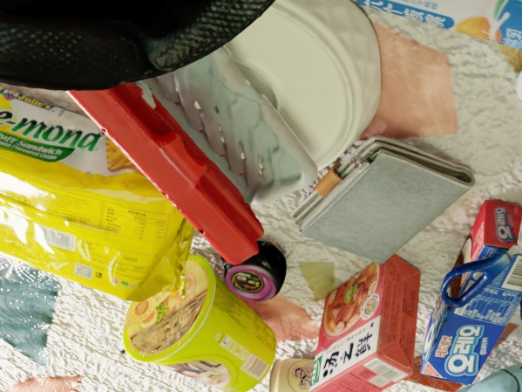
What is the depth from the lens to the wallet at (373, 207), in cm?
66.8
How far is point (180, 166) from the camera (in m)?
0.500
